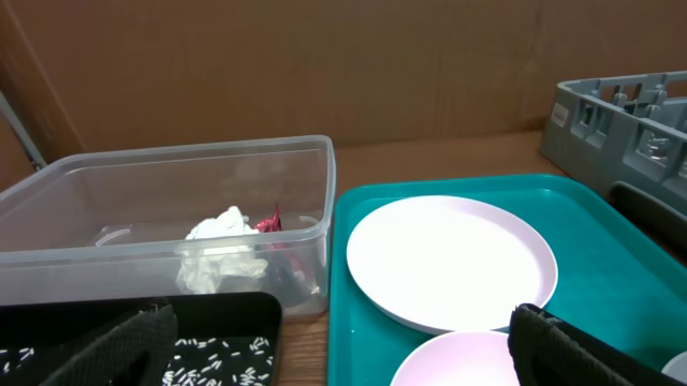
**Please report the distance between the fingertips and the white tissue at (210, 264).**
7.3 in

**Does pointing the jaws straight at the pinkish-white plate at (464, 358) require an upward or a downward shift in the gripper camera image?**
Down

**Hey, is the teal tray at (620, 291) within 17 in of your fingertips right now? Return a boolean.**
True

**Looking down the gripper's axis, how far ahead of the tips is the pinkish-white plate at (464, 358)?**
3.1 in

